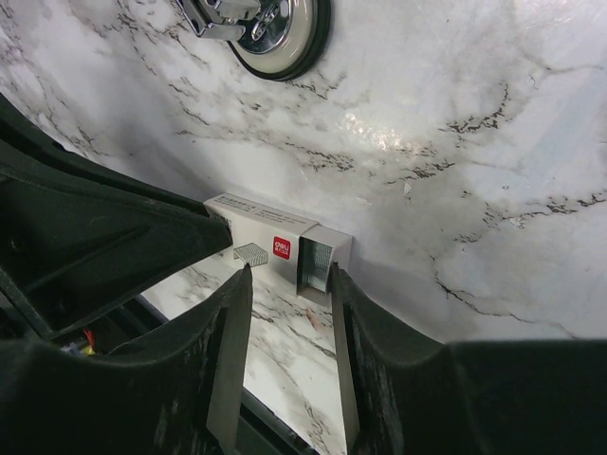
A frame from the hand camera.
Input: How far do you reckon the surface at (233, 393) is from the small white staple box seen at (270, 242) in inches?
Output: 2.5 in.
Input: What distance is the small white staple box seen at (270, 242) from the camera at in inches?
Output: 6.1 in.
Input: I want to know how far the surface at (157, 231) is from the camera. Use inches.
Output: 6.2 in.
Input: Of the surface at (121, 316) and the surface at (233, 393), which is a longer way from the camera?
Output: The surface at (121, 316).
